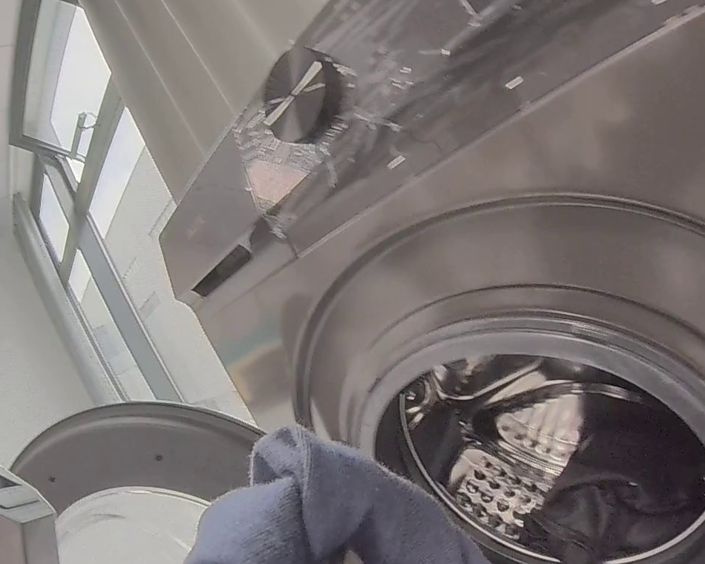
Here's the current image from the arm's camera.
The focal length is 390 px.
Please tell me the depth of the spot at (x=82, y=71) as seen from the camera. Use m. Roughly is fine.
roughly 1.73 m
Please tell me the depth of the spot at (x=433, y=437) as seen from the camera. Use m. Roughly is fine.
roughly 0.55 m
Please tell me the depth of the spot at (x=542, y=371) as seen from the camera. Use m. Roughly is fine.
roughly 0.51 m
